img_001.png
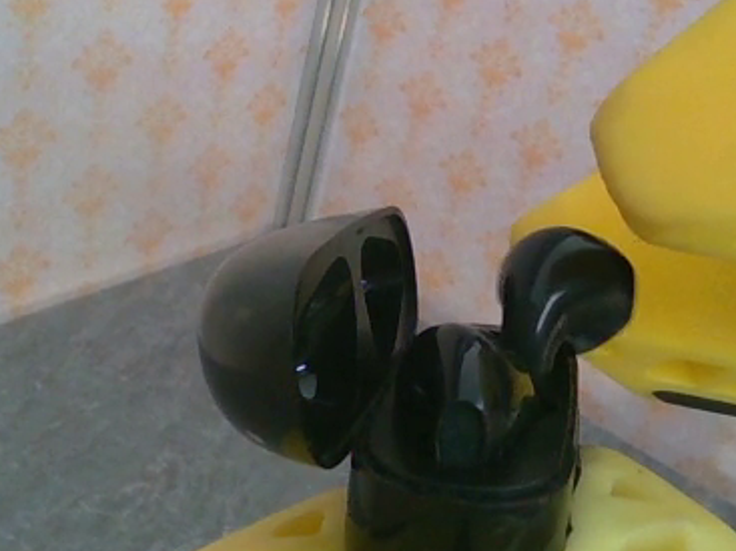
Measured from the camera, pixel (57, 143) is 69.2cm away.
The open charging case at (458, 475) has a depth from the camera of 6.5cm.
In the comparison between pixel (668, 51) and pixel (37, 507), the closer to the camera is pixel (668, 51).
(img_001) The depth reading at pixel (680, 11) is 66.8cm.
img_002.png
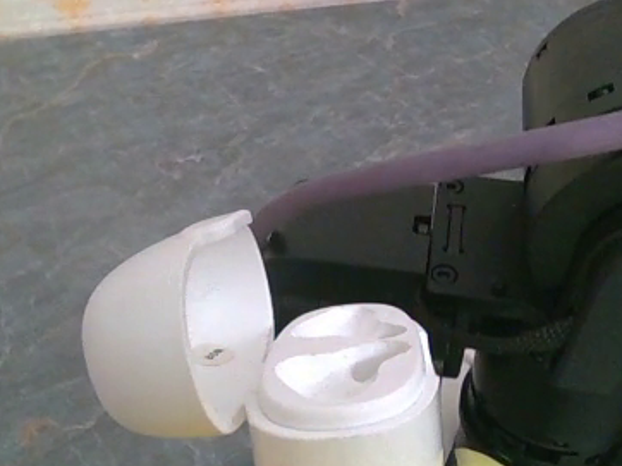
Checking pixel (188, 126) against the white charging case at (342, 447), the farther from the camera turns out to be pixel (188, 126).
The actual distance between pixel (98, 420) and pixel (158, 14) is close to 45.4cm.
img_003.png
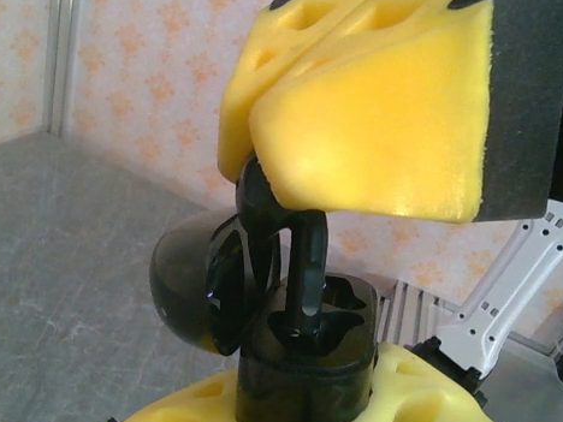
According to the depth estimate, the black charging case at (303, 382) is 6.3cm from the camera.
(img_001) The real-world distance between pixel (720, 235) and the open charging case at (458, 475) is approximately 3.3cm.
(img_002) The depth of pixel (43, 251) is 47.8cm.
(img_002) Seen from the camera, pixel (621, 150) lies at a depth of 13.1cm.
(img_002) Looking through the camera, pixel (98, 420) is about 38.9cm away.
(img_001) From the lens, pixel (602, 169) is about 7.7cm away.
